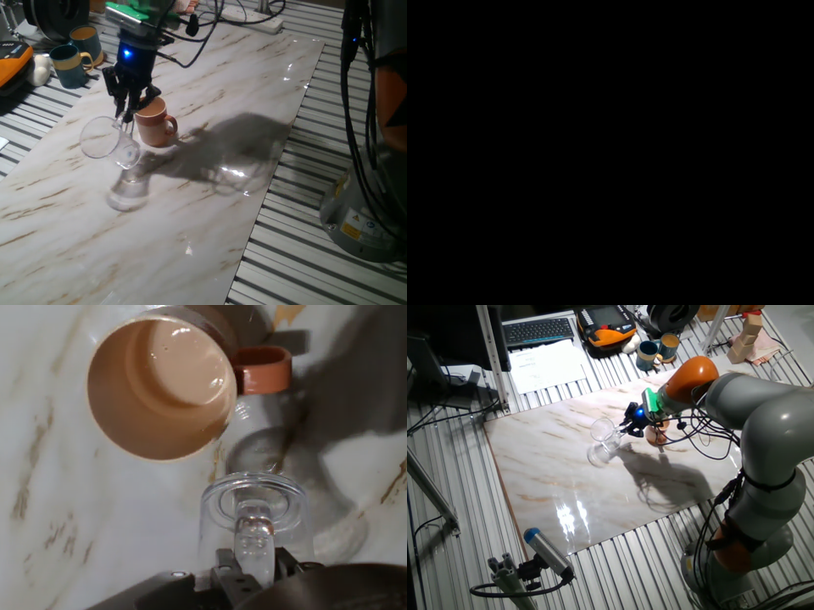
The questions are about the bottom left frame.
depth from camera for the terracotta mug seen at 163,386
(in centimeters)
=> About 32.9 centimeters
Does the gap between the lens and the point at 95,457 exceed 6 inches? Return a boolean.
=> True
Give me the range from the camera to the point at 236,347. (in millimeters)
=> About 302 millimeters
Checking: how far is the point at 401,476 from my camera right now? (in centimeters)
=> About 34.8 centimeters
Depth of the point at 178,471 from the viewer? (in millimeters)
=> About 370 millimeters
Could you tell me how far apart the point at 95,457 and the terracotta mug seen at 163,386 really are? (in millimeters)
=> About 94 millimeters
